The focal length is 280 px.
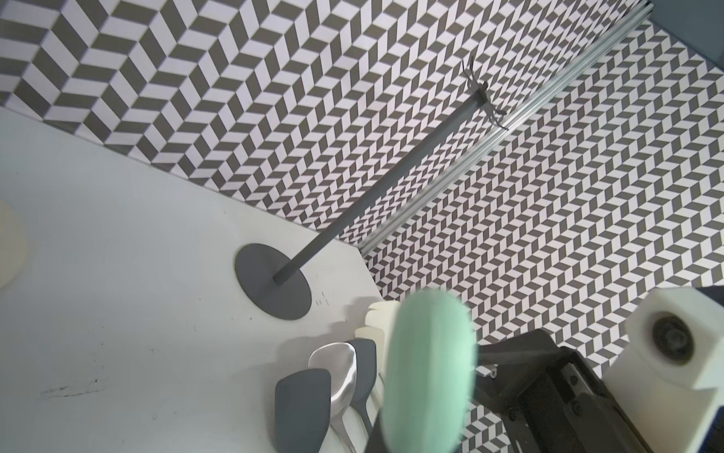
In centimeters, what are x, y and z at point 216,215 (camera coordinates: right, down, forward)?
(-23.8, -1.3, 50.0)

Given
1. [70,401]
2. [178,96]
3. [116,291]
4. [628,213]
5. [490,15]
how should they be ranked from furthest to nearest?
[628,213]
[490,15]
[178,96]
[116,291]
[70,401]

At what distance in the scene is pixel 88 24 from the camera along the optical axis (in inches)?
13.35

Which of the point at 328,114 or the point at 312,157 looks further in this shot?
the point at 312,157

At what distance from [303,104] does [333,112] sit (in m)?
0.06

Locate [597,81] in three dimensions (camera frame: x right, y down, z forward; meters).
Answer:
(0.603, -0.347, 0.681)

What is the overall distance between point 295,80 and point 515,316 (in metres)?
0.67

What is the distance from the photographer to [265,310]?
1.433 feet

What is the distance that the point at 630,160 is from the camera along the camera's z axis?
1.973 ft

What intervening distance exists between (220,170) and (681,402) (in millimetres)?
579

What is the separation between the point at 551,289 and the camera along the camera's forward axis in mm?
624

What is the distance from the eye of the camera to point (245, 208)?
0.58m

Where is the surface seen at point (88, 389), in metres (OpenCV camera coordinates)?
(-0.219, 0.124, 0.243)

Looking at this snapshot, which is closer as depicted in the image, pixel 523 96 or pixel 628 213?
pixel 628 213

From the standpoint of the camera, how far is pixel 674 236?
1.723 ft

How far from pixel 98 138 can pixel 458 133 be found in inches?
26.62

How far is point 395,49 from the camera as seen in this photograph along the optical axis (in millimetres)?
485

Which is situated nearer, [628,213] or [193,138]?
[193,138]

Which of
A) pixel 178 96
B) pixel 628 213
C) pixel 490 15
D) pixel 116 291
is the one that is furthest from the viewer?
pixel 628 213

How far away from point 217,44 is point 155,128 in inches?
5.55

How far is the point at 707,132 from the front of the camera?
0.54 metres

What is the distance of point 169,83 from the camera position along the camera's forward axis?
15.74 inches

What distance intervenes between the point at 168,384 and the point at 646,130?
97.5 cm
